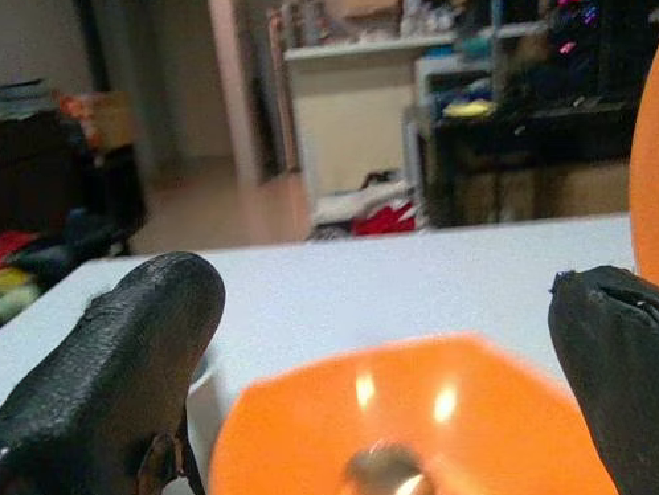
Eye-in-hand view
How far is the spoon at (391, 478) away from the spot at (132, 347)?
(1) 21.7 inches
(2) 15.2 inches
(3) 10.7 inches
(3) 10.7 inches
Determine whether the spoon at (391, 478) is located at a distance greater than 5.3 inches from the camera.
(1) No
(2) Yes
(2) Yes
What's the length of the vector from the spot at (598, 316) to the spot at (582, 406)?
0.7 inches.
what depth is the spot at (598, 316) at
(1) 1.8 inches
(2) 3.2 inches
(2) 3.2 inches
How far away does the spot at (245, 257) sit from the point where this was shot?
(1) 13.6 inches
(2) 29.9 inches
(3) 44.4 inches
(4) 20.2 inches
(2) 29.9 inches
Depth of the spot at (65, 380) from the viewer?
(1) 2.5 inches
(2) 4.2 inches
(1) 2.5 inches
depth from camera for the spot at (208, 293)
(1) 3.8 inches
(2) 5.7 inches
(1) 3.8 inches
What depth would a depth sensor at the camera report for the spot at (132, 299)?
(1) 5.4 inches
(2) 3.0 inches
(2) 3.0 inches
